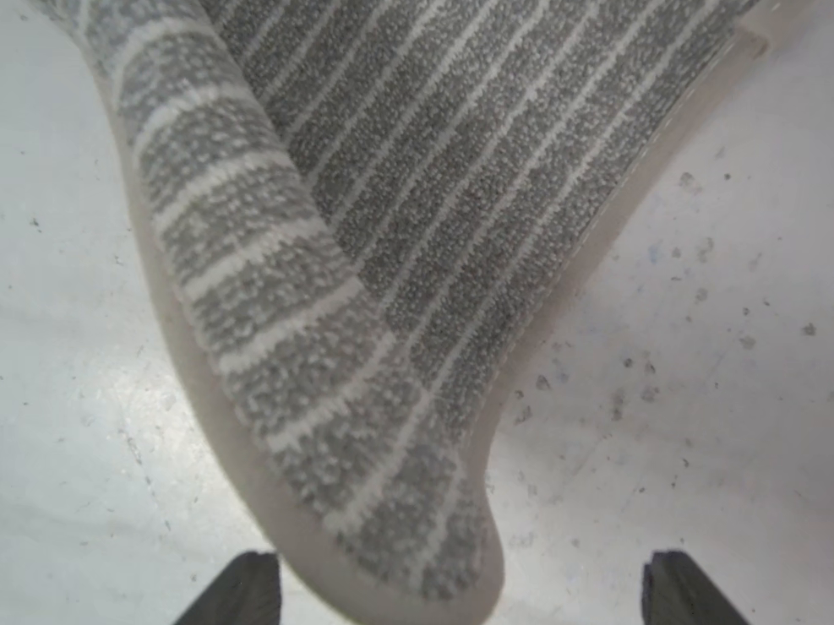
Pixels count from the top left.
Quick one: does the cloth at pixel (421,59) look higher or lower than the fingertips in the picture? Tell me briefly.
The cloth at pixel (421,59) is higher in the picture.
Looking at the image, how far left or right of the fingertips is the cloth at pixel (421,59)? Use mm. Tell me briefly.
15 millimeters to the left, more or less.
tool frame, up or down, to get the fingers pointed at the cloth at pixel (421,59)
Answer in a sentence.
It's up.
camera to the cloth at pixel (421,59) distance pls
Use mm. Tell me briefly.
156 millimeters.
